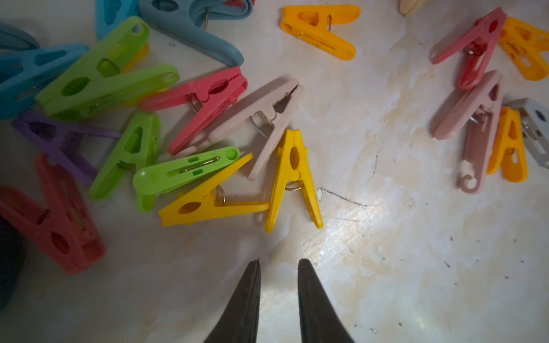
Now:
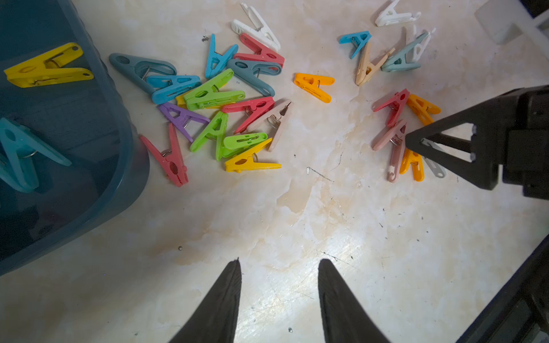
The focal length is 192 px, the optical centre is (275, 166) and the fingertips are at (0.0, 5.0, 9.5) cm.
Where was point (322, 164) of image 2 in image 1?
[344, 177]
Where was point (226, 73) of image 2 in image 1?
[127, 30]
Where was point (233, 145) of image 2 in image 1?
[161, 185]
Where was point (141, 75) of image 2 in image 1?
out of view
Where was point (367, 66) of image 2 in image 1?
out of view
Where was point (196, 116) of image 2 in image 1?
[89, 131]
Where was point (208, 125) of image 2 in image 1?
[118, 143]
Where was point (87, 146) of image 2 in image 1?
out of view
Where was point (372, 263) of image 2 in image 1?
[432, 326]
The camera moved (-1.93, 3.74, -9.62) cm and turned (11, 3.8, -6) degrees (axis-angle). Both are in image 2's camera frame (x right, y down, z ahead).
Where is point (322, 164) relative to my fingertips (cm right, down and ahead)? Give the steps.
In image 1: (344, 177)
Lens distortion: small
Corrected for the turn = (344, 177) rotated by (-11, -3.8, 6) degrees = (328, 221)
Parallax in y = 221 - 164 = 57 px
Pixels from centre = 221 - 166 = 55 px
Depth = (focal length × move down - pixels from centre × move ahead) / parallax = (192 × 3.74 - 55 × (-9.62)) / 57 = (718.08 - (-529.1)) / 57 = 1247.18 / 57 = 21.9 cm
Right of the camera = (x - centre x) × depth / focal length = (322 - 275) × 21.9 / 192 = 5.4 cm
Down from the camera = (y - centre y) × depth / focal length = (164 - 166) × 21.9 / 192 = -0.2 cm
Offset = (right, down, depth) - fingertips = (5.4, -0.2, 21.9) - (0.0, 5.0, 9.5) = (5.4, -5.2, 12.4) cm
If I closed now, would that point be between the fingertips? no
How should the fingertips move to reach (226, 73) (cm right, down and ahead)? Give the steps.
In image 1: (127, 30)
Lens distortion: small
Corrected for the turn = (127, 30) rotated by (-11, -3.8, 6) degrees = (137, 61)
Parallax in x = 137 - 226 = -89 px
Pixels from centre = 137 - 275 = -138 px
Depth = (focal length × move right - pixels from centre × move ahead) / parallax = (192 × (-1.93) - (-138) × (-9.62)) / (-89) = (-370.56 - 1327.56) / (-89) = -1698.12 / (-89) = 19.1 cm
Right of the camera ≈ -4.9 cm
Down from the camera ≈ -8.6 cm
Offset = (right, down, depth) - fingertips = (-4.9, -8.6, 19.1) - (0.0, 5.0, 9.5) = (-4.9, -13.6, 9.6) cm
If I closed now, would that point be between the fingertips? no
